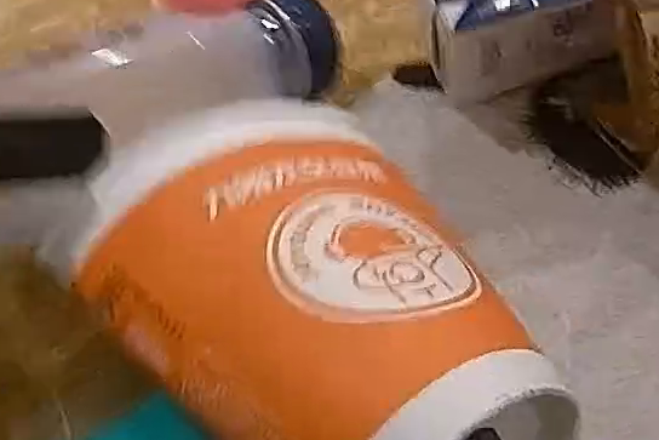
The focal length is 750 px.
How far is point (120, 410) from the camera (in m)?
0.201
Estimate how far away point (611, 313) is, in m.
0.183
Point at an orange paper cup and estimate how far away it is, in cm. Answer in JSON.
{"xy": [254, 247], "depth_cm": 15.0}
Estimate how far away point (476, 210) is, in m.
0.216
